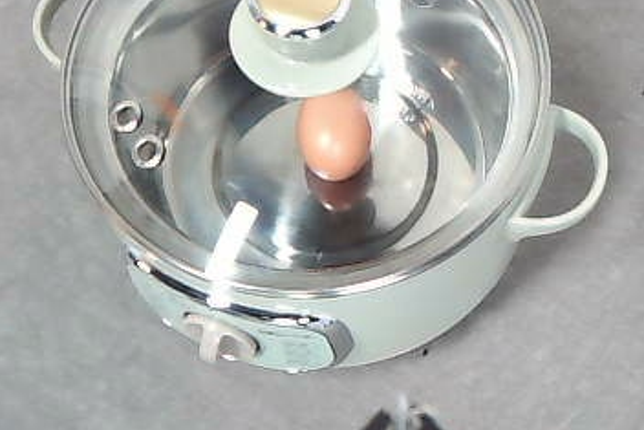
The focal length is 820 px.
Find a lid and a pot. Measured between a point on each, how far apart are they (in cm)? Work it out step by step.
Lid: pixel (205, 15), depth ≈ 45.7 cm
Pot: pixel (496, 264), depth ≈ 43.5 cm
Difference in the image plane ≈ 21.0 cm
Depth difference = 45.7 - 43.5 = 2.2 cm
Straight-line distance = sqrt(difference in the image plane^2 + depth difference^2) = sqrt(21.0^2 + 2.2^2) = 21.1 cm
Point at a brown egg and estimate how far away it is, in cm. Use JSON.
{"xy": [335, 134], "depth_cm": 44.6}
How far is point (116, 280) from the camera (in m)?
0.508
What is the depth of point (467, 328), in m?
0.502
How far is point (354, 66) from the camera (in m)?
0.374
